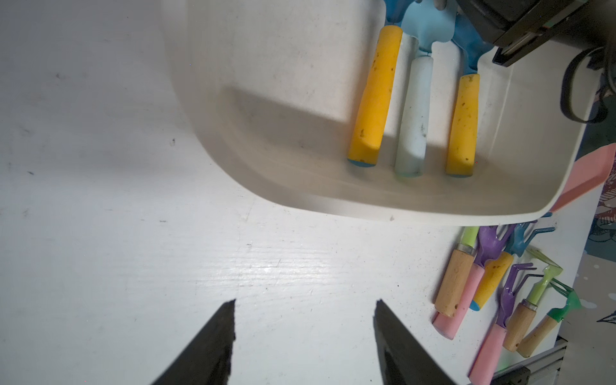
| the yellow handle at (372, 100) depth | 18cm. |
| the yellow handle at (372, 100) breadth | 2cm. |
